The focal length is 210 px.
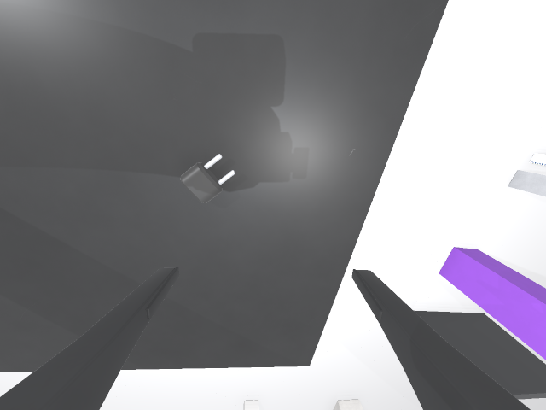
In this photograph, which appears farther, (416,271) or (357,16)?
(416,271)

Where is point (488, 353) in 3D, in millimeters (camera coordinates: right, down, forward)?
(1201, 825, 1197)

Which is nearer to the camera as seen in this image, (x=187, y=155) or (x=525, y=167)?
(x=187, y=155)

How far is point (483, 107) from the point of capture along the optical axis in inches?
36.89

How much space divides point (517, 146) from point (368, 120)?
4.507 feet

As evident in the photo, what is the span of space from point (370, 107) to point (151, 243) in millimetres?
265

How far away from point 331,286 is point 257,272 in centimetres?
10.6

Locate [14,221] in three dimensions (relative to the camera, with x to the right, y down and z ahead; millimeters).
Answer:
(-247, 16, 206)

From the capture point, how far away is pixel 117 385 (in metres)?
1.32

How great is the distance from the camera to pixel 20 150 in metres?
0.18

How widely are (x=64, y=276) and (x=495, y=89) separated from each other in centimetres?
147.1

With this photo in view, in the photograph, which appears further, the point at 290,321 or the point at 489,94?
the point at 489,94

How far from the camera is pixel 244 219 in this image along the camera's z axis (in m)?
0.24

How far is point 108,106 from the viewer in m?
0.18

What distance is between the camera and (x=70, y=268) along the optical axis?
0.761ft

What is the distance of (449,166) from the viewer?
1029mm

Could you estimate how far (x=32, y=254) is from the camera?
0.22 metres
